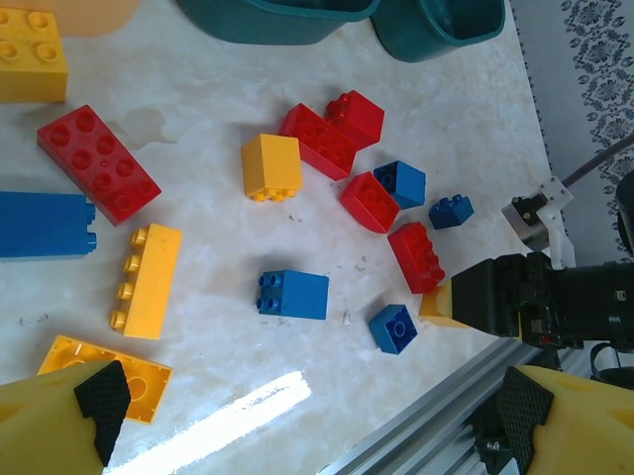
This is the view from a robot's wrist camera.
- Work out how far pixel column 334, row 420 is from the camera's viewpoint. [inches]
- It's about 12.4 inches away.
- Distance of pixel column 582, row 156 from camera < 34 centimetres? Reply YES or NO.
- NO
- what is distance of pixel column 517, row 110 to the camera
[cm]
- Close to 56.2 centimetres.
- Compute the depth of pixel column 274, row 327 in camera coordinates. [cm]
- Pixel column 274, row 327 sits about 29.3 centimetres away.
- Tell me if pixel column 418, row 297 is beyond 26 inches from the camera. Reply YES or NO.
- NO
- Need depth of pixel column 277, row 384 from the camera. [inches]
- About 11.4 inches from the camera.
